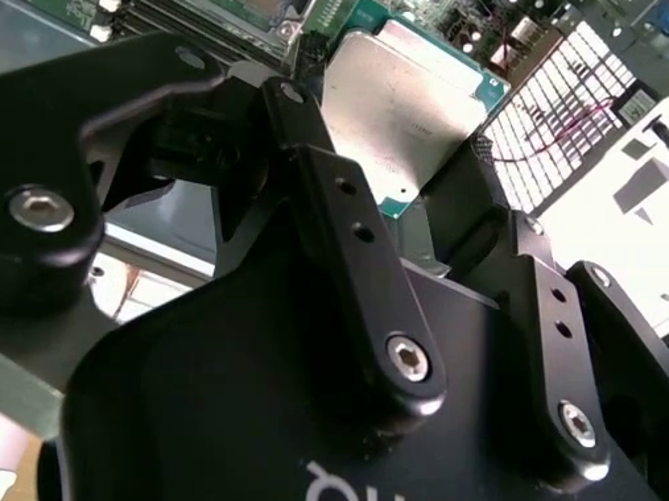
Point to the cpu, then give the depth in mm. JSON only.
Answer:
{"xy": [404, 100], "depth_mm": 144}

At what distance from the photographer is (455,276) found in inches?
5.45

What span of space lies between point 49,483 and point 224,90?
0.081 metres

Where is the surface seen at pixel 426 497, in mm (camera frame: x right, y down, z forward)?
(11, 31, 66)

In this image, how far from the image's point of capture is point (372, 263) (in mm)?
80

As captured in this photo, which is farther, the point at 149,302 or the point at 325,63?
the point at 149,302

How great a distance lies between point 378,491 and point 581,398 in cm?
3.9

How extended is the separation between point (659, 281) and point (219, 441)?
0.528 meters

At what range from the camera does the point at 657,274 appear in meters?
0.474

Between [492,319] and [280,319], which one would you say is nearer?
[280,319]

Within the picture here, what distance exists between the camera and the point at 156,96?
94mm

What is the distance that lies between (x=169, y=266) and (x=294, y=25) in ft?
0.554

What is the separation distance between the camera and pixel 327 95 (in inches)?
5.61

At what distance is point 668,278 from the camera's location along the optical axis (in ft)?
1.573

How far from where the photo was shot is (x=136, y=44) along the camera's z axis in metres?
0.101

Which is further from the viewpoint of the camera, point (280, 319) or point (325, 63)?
point (325, 63)

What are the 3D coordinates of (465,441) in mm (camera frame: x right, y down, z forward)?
(18, 27, 74)

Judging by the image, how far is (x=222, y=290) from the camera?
74mm
